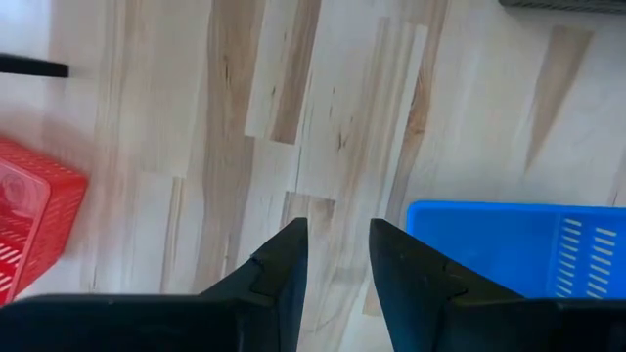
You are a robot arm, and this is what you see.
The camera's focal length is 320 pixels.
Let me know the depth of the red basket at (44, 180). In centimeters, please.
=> 23.1
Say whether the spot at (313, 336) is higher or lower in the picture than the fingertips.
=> lower
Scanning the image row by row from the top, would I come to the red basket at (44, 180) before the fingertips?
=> yes
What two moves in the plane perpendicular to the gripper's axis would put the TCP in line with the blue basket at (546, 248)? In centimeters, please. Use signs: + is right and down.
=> 18.9, 9.4
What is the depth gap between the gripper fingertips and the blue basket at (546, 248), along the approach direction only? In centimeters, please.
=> 13.8
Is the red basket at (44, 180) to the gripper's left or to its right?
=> left
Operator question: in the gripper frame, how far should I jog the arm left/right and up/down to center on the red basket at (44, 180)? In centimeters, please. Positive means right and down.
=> -21.0, 2.5
